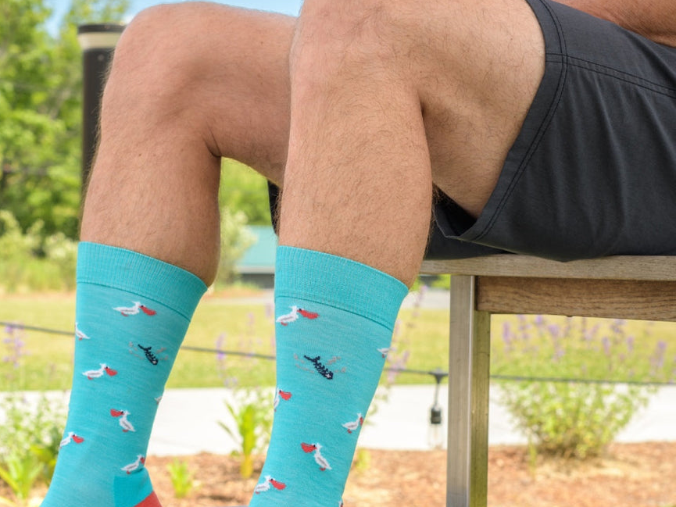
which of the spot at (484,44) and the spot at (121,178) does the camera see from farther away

The spot at (121,178).

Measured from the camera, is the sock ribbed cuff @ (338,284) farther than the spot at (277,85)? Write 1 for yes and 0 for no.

0

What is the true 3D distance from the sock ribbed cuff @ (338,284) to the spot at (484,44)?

23 centimetres.

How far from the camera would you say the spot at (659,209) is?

142 centimetres.

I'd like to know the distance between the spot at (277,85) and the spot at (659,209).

38 centimetres.

